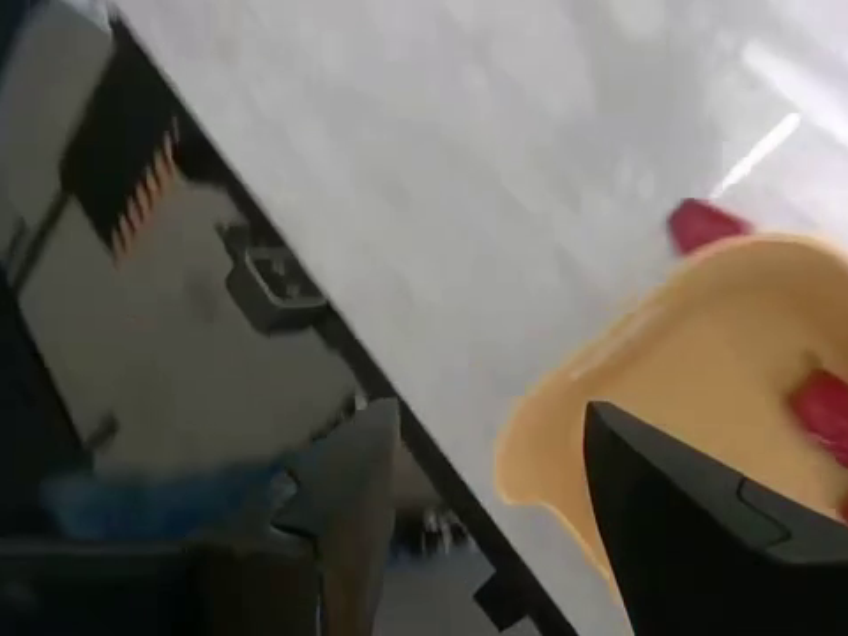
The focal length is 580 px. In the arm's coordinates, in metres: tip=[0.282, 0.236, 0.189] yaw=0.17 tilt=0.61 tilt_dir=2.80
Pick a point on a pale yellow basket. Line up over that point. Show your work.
Pale yellow basket: pixel (705, 382)
Going straight down, the gripper lands at: (672, 336)
Gap right in the picture ≈ 0.015 m
Gap up in the picture ≈ -0.021 m
Picture right, in the arm's axes = (cos(yaw), sin(yaw)) = (cos(0.17), sin(0.17)) = (0.986, 0.169)
Picture up, in the arm's axes = (-sin(yaw), cos(yaw)) = (-0.169, 0.986)
Move = gap right * picture right + gap up * picture up = 0.015 * (0.986, 0.169) + (-0.021) * (-0.169, 0.986) = (0.018, -0.018) m
Goal = tip + move = (0.282, 0.236) + (0.018, -0.018) = (0.300, 0.218) m
Distance to move = sqrt(0.018^2 + (-0.018)^2) = 0.025 m
Lined up to begin with (within 0.02 m)? 0.025 >= 0.02, so no
